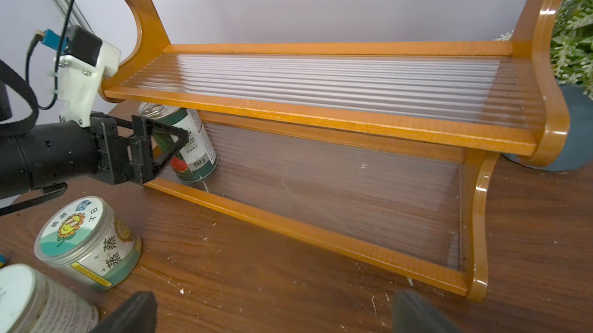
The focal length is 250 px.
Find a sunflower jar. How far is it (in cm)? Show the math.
Position in the image: (88, 243)
Edge pixels: (55, 213), (122, 280)
Size in pixels = √((122 - 55)² + (280 - 213)²) = 95 px
Real size ≈ 11.5 cm
Depth = focal length × real size / size in pixels = 250 × 11.5 / 95 = 30.3 cm
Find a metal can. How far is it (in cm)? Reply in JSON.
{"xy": [189, 146], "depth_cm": 37.2}
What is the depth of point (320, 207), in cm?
35.4
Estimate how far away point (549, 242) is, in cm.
26.9
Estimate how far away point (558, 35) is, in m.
0.254
